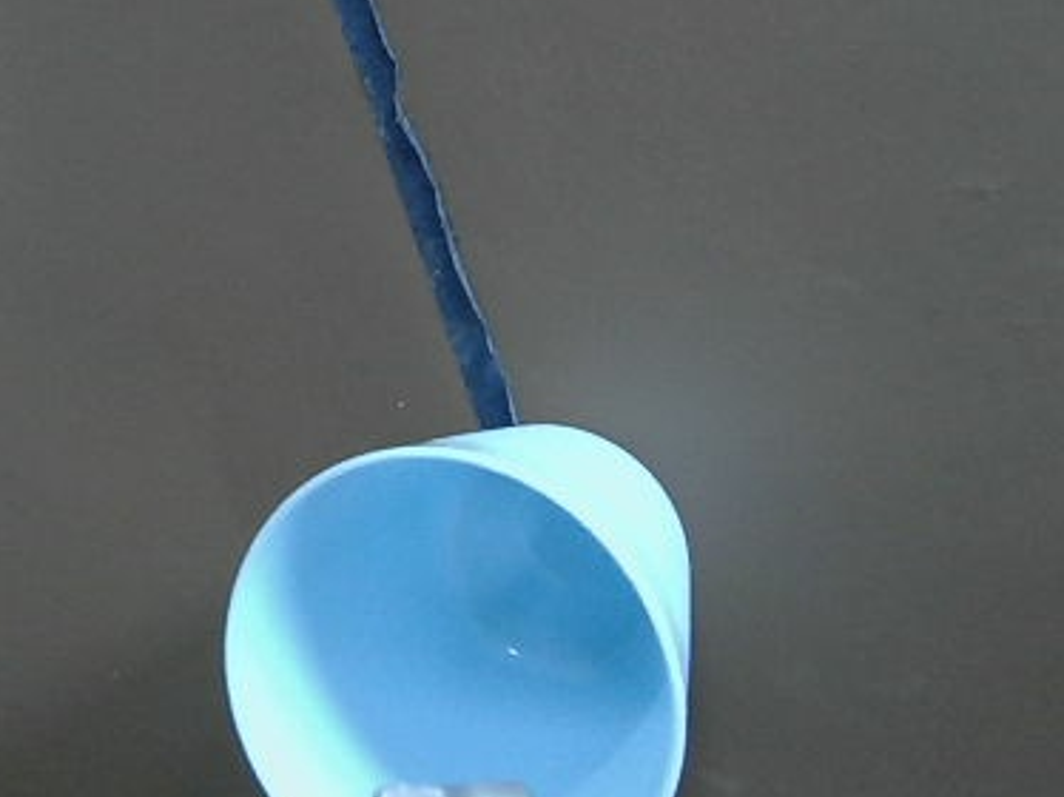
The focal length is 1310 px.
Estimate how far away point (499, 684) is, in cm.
26.9
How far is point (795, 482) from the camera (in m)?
0.267
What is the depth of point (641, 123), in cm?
27.5
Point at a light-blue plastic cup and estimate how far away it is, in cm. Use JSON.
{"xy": [459, 607], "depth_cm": 27.7}
